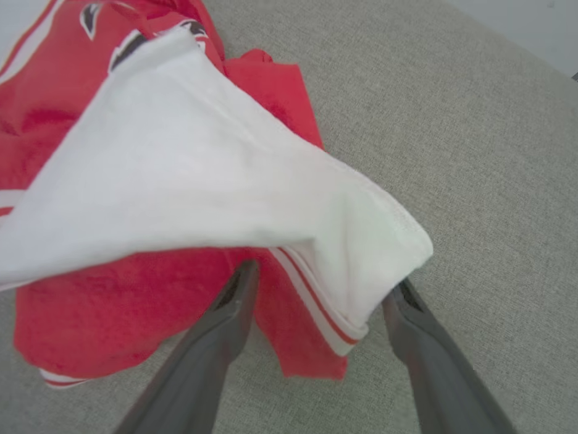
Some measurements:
Question: Tell me: the spot at pixel (268, 410) or the spot at pixel (496, 267), which is nearer the camera?
Answer: The spot at pixel (268, 410).

Question: distance from camera to the spot at pixel (29, 114)?
Answer: 5.0 inches.

Question: Camera-to-spot at pixel (114, 271) range?
Answer: 5.2 inches.

Question: I'm checking: the spot at pixel (404, 87) further than 5 inches from the camera? Reply YES or NO.
Answer: YES.

Question: the depth at the spot at pixel (35, 33)?
Answer: 7.1 inches.

Question: What's the camera depth reading for the spot at pixel (418, 174)?
Answer: 7.5 inches.

Question: Any idea how far the spot at pixel (404, 87) is from the spot at pixel (29, 114)?
Answer: 8.3 inches.

Question: distance from the spot at pixel (418, 174) to the spot at pixel (496, 267)?
Answer: 3.0 inches.

